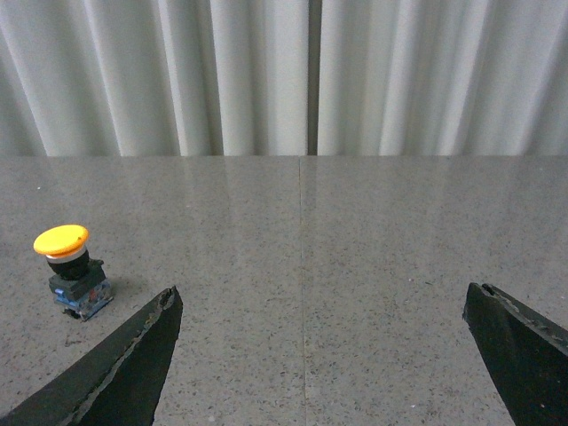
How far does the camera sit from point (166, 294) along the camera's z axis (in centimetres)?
9.2

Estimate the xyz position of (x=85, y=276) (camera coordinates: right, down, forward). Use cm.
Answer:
(-16.5, 4.9, 29.2)

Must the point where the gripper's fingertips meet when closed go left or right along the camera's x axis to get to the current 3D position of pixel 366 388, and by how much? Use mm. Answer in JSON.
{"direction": "right", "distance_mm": 51}

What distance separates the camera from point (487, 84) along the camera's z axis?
63.6 cm

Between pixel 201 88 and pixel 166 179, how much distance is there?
19.2 cm

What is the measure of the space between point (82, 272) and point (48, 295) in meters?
0.078

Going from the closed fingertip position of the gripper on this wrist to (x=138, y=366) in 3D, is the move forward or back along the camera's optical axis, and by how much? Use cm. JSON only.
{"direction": "back", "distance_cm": 2.5}

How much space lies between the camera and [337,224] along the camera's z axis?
44.7 cm

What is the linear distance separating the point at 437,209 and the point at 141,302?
0.385 metres

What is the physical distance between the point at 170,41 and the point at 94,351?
603 millimetres

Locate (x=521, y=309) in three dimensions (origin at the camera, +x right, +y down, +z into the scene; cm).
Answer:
(5.7, 2.2, 8.4)

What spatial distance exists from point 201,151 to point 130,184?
17.6 centimetres

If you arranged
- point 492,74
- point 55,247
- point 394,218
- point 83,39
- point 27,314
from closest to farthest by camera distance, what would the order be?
point 55,247 < point 27,314 < point 394,218 < point 83,39 < point 492,74

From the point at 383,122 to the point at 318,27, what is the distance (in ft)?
0.670

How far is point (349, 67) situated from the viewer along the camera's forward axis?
0.608m

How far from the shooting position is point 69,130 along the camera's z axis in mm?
649

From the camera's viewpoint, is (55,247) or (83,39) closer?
(55,247)

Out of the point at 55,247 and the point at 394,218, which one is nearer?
the point at 55,247

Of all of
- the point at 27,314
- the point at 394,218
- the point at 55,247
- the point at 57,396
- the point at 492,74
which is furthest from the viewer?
the point at 492,74

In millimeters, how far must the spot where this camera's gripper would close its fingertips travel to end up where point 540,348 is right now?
53

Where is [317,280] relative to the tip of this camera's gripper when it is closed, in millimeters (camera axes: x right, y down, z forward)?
(25, 40, 252)

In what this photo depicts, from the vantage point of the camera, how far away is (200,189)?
52.8 centimetres

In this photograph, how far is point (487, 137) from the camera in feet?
2.238

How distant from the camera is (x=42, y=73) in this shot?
590 millimetres

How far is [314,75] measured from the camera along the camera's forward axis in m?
0.627

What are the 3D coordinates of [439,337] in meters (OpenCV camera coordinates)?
(0.129, 0.100, 0.291)

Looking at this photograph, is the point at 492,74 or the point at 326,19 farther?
the point at 492,74
